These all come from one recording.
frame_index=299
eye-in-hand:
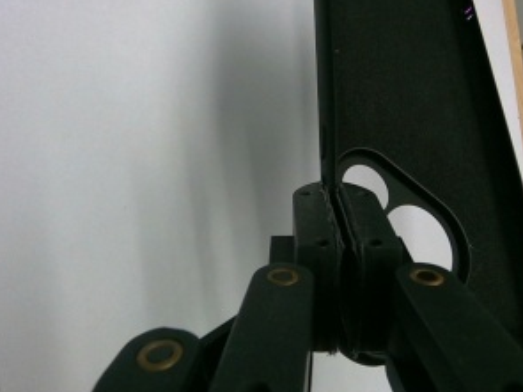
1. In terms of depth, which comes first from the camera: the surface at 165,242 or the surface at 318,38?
the surface at 318,38
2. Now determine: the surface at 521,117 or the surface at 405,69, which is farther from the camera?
the surface at 521,117
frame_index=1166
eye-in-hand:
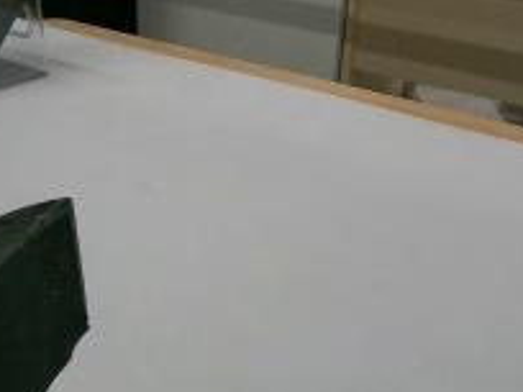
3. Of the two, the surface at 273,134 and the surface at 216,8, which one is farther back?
the surface at 216,8
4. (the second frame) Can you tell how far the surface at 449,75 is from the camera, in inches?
57.4 inches
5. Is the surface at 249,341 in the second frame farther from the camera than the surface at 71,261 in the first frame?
yep
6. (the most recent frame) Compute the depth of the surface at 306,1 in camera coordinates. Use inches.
60.9 inches
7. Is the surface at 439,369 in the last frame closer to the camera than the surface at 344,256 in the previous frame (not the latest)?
nope
